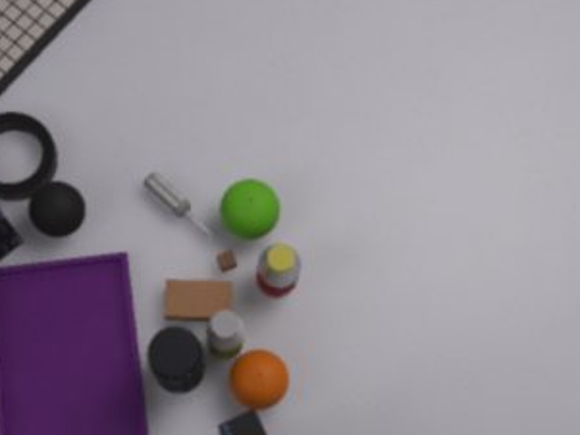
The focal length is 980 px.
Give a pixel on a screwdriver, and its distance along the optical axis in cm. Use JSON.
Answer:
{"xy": [172, 199], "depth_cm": 118.3}

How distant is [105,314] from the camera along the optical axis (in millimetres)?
1157

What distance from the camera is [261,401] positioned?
1.089 m

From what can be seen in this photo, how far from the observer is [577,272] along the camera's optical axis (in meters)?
1.215

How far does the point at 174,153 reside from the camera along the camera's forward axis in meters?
1.226

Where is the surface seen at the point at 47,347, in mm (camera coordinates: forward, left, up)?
(1141, 286, -153)

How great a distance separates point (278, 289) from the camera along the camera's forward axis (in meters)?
1.132

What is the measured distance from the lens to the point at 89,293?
45.81 inches

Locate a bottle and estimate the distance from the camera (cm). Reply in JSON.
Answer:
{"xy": [224, 335], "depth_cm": 103.6}

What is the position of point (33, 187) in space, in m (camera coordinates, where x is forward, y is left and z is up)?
(1.176, 0.306, 0.035)

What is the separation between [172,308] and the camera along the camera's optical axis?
3.746 feet

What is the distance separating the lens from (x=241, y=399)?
3.591 feet
